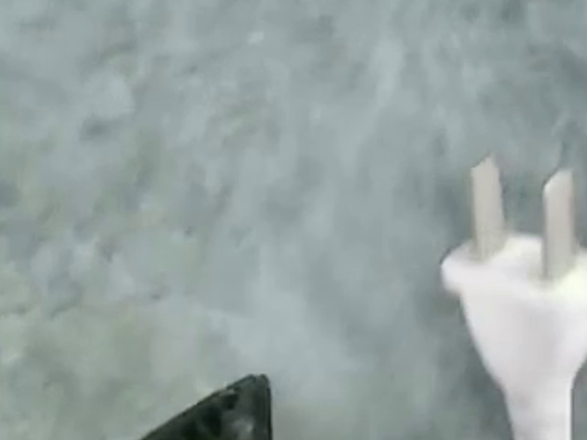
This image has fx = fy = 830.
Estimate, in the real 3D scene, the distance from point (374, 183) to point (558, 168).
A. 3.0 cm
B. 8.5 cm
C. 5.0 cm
A.
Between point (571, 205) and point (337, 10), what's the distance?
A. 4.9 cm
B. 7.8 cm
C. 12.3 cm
A.
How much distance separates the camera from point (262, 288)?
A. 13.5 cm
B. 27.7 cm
A.
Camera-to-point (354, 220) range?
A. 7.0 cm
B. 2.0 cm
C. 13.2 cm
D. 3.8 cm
C.
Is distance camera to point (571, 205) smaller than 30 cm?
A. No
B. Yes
B.
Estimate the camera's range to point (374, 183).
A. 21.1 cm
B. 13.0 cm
B.
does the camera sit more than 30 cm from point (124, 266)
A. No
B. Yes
A.
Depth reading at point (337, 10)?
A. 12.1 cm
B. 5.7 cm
A.
